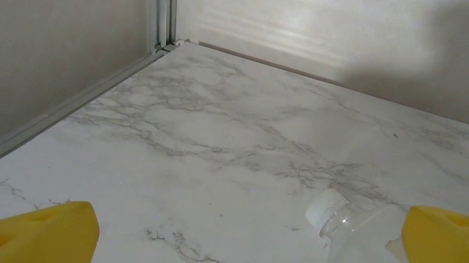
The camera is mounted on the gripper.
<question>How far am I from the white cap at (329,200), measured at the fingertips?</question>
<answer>0.13 m</answer>
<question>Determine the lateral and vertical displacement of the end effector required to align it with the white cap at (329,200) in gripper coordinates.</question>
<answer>0.06 m to the right and 0.08 m down</answer>
